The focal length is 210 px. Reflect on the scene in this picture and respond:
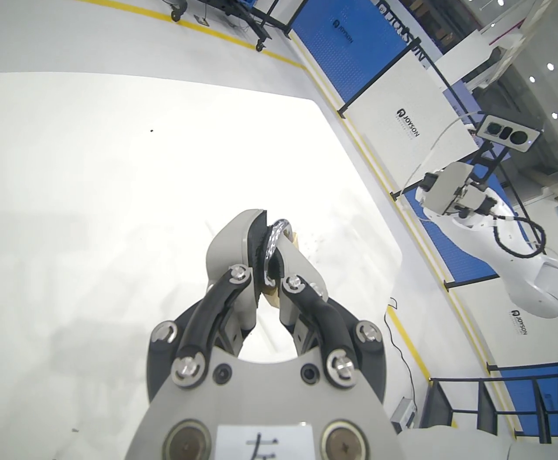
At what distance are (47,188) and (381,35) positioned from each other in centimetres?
344.5

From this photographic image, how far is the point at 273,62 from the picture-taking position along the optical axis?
2241 mm

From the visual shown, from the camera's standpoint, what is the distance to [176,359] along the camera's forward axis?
0.197ft

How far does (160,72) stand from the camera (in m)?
1.20

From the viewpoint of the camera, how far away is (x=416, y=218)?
2.86 metres

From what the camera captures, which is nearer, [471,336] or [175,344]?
[175,344]

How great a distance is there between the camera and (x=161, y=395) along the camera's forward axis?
0.05m

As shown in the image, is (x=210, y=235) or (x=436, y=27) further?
(x=436, y=27)

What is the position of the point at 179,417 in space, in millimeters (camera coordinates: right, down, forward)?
(-23, 47, 49)

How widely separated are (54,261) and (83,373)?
97 millimetres

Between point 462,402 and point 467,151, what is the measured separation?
2.75 m

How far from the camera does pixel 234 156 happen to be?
34.9cm

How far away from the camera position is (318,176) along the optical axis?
502mm

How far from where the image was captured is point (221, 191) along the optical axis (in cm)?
30.6

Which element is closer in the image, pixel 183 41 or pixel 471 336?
pixel 183 41

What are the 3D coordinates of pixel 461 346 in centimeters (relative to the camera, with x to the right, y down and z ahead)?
(250.7, 153.0, 255.3)

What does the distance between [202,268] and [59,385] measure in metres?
0.15

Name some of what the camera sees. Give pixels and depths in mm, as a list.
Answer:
- shackle [276, 231]: 124 mm
